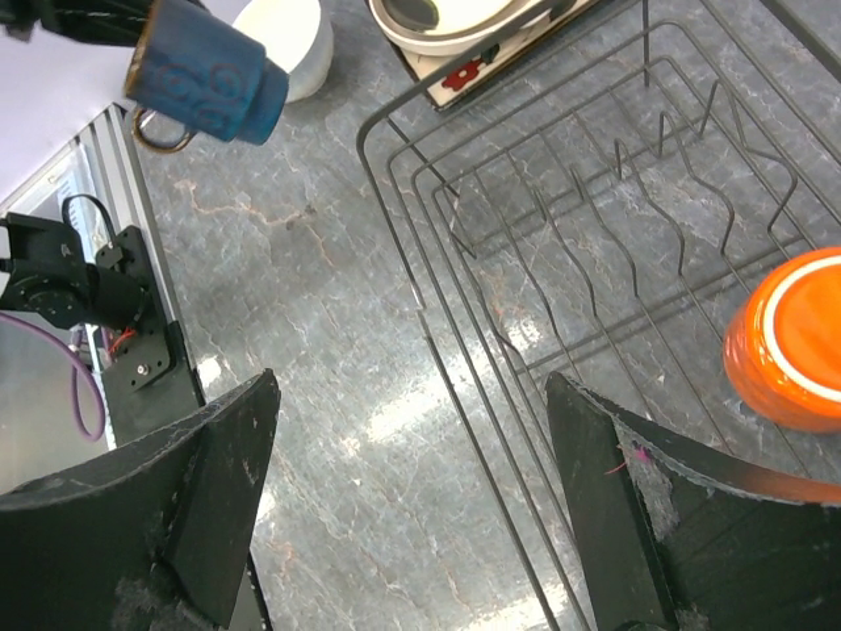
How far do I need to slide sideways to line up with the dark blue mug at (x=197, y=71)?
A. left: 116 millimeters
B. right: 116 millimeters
A.
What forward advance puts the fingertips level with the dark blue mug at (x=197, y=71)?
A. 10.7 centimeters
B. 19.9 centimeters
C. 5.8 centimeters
B.
